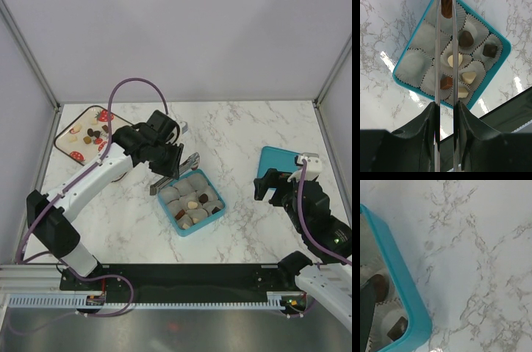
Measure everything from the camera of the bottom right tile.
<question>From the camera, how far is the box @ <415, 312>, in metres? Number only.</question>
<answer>0.354</answer>
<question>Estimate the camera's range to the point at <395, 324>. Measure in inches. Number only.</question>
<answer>15.2</answer>
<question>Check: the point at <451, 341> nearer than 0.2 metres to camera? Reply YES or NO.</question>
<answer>NO</answer>
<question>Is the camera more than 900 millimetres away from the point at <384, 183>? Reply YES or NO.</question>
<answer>NO</answer>
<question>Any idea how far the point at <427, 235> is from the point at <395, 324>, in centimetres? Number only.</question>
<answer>11.8</answer>
